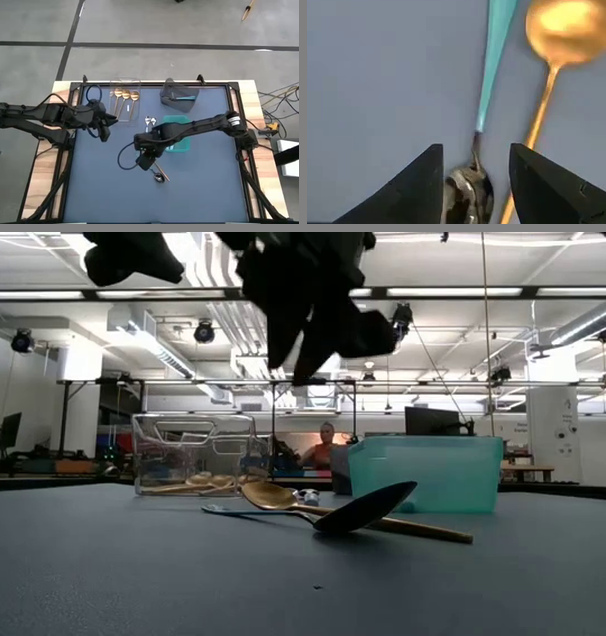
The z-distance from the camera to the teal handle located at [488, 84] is 209 mm.
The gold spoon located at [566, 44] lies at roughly 180 mm from the camera.
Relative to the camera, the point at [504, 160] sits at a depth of 221 mm.
